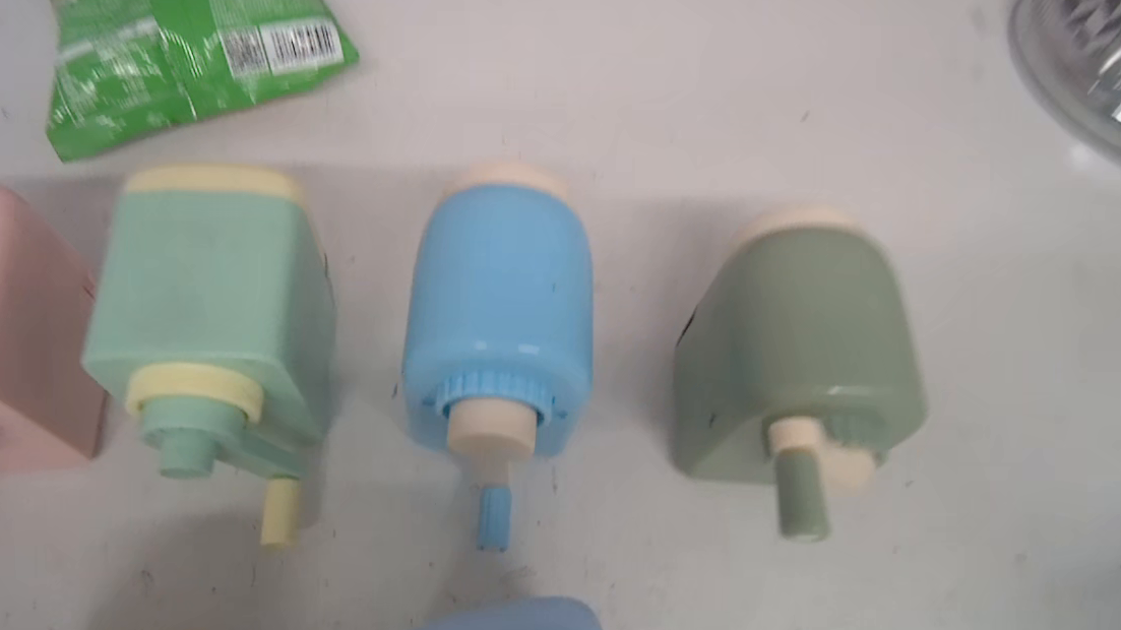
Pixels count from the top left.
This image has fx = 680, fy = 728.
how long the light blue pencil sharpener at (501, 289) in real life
Looks like 4.6 in.
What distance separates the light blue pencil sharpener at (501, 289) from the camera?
I'd say 7.5 in.
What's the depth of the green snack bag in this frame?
Around 11.3 in.
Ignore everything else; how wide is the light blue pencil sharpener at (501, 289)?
Approximately 2.1 in.
